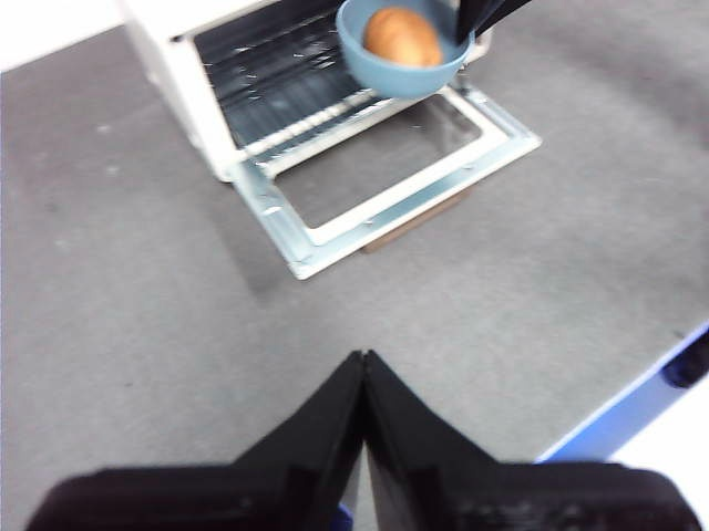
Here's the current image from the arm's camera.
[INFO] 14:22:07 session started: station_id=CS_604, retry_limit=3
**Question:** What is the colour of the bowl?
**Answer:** Blue

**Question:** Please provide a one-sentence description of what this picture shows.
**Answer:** A bowl holding a rounded brown item is positioned above the open door of a small white oven-like appliance on a grey surface, with black gripper jaws visible at the bottom edge.

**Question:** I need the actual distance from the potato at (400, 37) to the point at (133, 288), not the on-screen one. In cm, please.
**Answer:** 35.1

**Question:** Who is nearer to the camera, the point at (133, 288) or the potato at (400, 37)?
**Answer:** potato

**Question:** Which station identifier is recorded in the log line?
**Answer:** CS_604

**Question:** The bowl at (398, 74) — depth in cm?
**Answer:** 42.4

